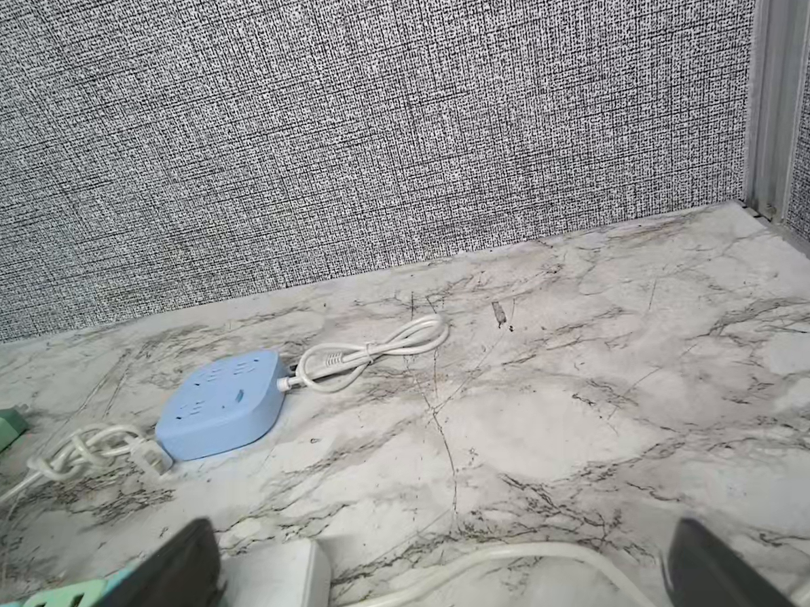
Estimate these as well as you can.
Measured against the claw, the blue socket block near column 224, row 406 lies left.
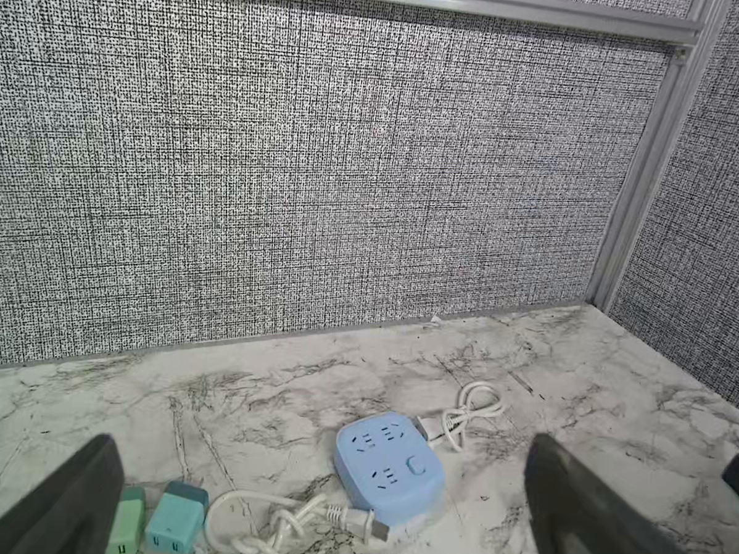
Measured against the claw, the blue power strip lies right.
